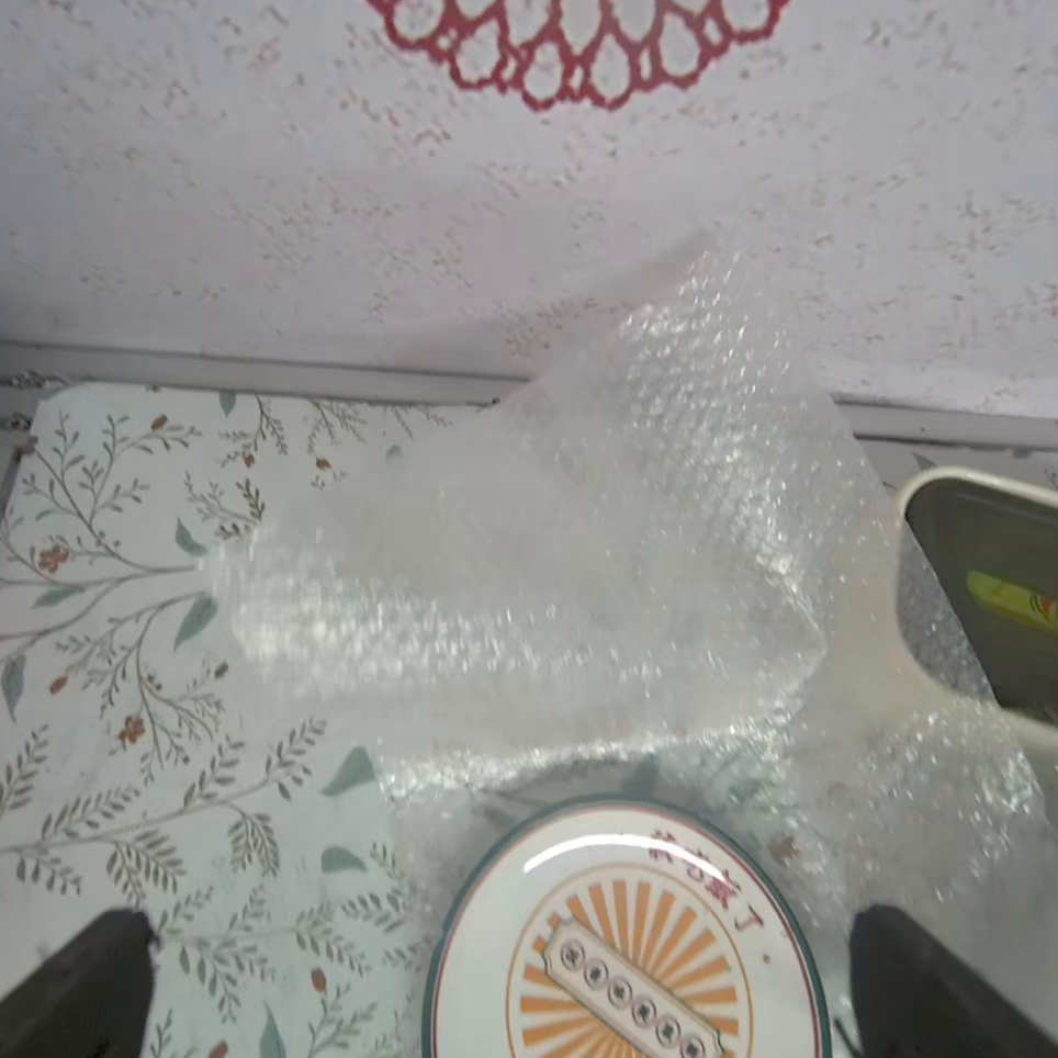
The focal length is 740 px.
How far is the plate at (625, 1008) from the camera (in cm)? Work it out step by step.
Real size ≈ 18.1 cm
Edge pixels: (427, 995), (822, 995)
Apparent size = 822 - 427 = 395 px
Depth = focal length · real size / apparent size = 740 · 18.1 / 395 = 33.9 cm
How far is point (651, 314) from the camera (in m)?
0.41
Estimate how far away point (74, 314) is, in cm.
43.3
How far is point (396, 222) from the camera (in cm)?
36.4
